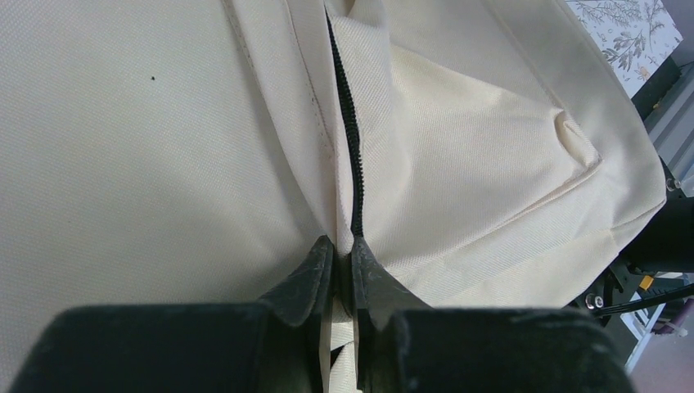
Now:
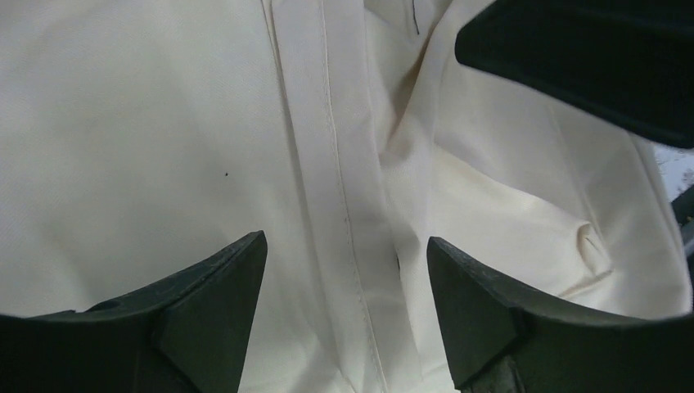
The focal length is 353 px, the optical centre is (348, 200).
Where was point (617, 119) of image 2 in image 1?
moved
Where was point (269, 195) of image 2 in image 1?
[212, 102]
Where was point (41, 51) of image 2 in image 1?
out of view
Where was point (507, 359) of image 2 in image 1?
on the gripper
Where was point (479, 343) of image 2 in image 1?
on the gripper
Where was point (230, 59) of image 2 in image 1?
out of view
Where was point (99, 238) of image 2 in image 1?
out of view
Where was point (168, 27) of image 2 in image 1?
out of view
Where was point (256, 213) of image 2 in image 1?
[198, 123]
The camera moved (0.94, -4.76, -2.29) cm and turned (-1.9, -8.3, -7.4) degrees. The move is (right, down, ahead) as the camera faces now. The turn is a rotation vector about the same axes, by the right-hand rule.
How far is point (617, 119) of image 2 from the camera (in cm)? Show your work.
Same point in image 1: it moved, so can't triangulate
Depth ~ 9.8 cm
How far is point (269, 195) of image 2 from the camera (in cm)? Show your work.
Same point in image 1: (212, 102)
Lens distortion: small
Corrected for the turn = (212, 102) rotated by (1.9, 8.3, 7.4) degrees = (281, 81)
Parallax in y = 81 - 195 = -114 px
Pixels from centre = 81 - 200 = -119 px
Depth = (focal length * move down - pixels from centre * move ahead) / parallax = (353 * (-4.76) - (-119) * (-2.29)) / (-114) = (-1680.28 - 272.51) / (-114) = -1952.79 / (-114) = 17.1 cm
